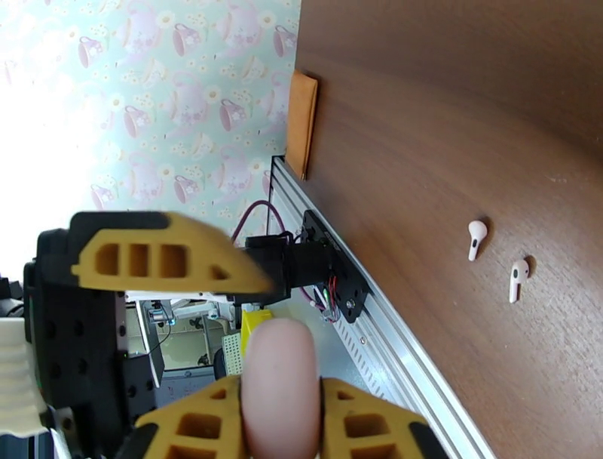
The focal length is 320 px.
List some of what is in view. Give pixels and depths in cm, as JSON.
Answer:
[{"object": "pale pink round charging case", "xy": [279, 362], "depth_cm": 7.0}]

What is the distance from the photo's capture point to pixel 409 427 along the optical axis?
0.188 feet

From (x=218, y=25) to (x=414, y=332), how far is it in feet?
1.967

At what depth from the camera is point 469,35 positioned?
6.87 inches

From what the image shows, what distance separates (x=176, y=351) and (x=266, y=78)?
3.215 metres

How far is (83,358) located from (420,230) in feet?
0.903

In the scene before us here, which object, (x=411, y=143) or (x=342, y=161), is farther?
(x=342, y=161)

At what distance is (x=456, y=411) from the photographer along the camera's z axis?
0.222 m

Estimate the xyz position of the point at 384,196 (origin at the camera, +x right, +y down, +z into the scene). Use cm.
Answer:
(10.1, -3.7, 32.7)

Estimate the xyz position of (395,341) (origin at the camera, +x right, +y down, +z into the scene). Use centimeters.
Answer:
(11.7, 12.0, 32.0)

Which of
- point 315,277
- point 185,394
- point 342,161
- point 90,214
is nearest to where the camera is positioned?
point 90,214

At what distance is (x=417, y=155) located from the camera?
26.6cm

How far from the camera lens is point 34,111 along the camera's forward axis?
450 mm

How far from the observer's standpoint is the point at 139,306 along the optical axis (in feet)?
2.708

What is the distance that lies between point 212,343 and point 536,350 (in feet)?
10.684

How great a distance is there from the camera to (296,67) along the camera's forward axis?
0.511m

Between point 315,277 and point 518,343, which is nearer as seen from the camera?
point 518,343

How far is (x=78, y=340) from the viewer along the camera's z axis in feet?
0.334
